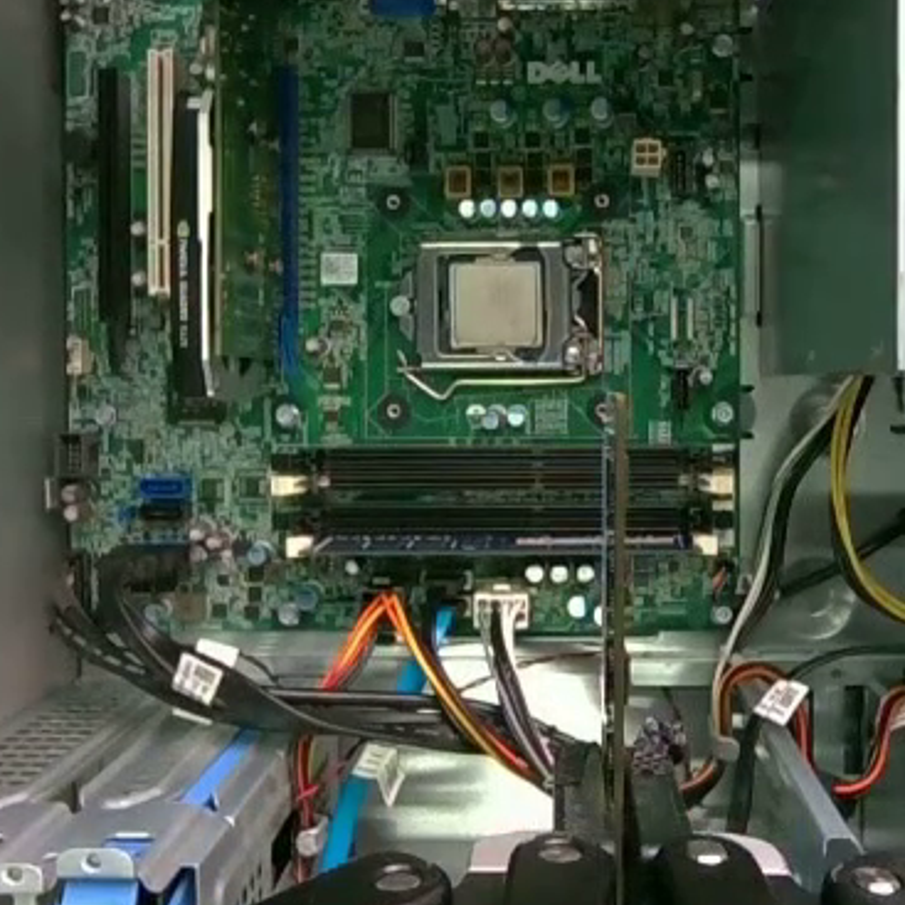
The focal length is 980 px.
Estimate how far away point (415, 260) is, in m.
0.350
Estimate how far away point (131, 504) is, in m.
0.351
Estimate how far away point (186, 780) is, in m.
0.265
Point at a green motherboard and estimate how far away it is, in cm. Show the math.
Pixel: (388, 230)
Edge pixels: (68, 265), (741, 282)
Apparent size = sqrt((741 - 68)^2 + (282 - 265)^2) = 673 px
Actual size ≈ 24.1 cm
Distance = focal length * actual size / apparent size = 980 * 24.1 / 673 = 35.1 cm
